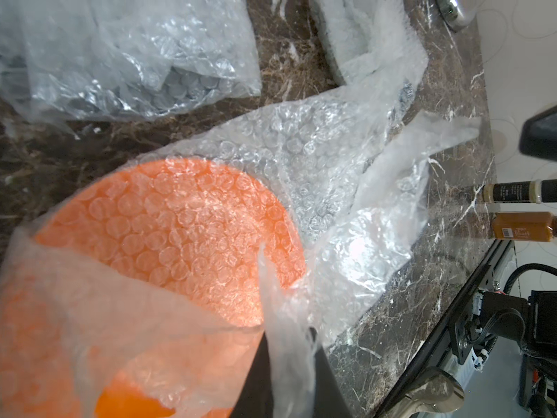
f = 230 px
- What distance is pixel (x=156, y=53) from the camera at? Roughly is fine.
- That's 12 cm.
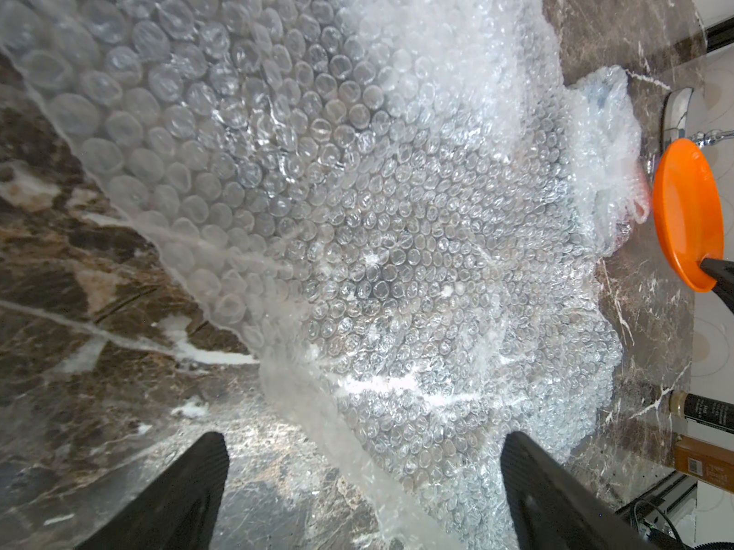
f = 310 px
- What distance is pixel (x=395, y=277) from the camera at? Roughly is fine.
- That's 18 cm.
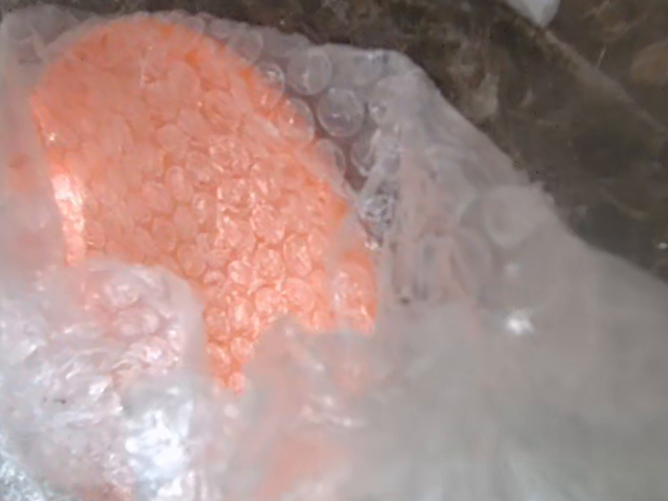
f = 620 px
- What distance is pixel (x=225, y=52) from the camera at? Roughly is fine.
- That's 15 cm.
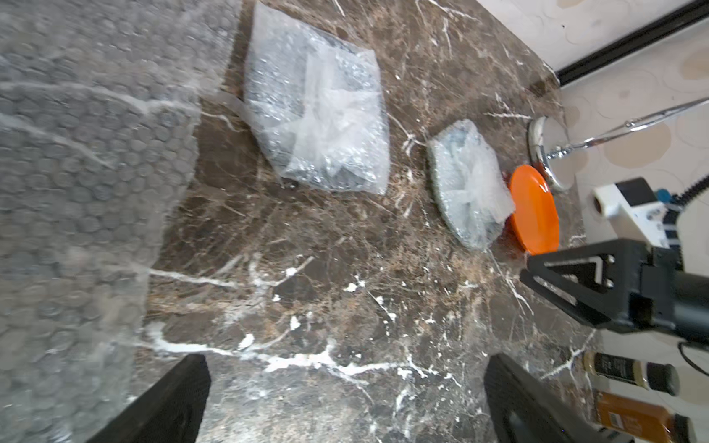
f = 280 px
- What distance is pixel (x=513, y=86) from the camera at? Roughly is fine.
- That's 55 cm.
